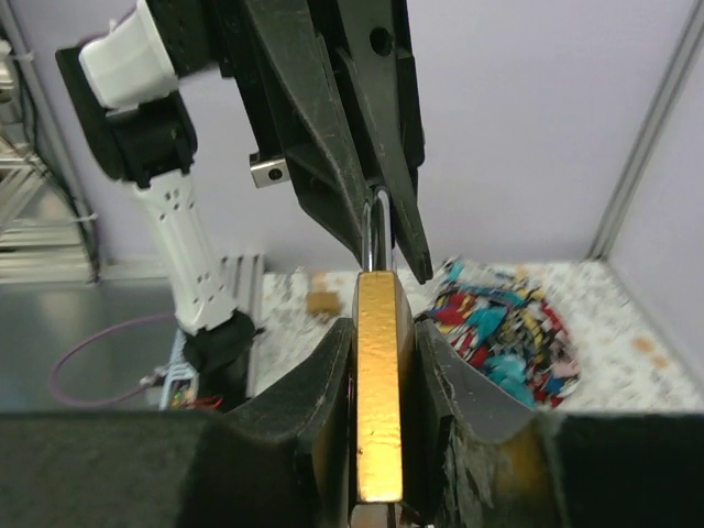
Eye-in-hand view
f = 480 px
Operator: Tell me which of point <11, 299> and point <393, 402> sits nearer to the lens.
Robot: point <393, 402>
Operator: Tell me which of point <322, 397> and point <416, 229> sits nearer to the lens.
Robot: point <322, 397>
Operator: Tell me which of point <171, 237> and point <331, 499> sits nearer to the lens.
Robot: point <331, 499>
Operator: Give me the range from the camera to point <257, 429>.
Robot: 70 millimetres
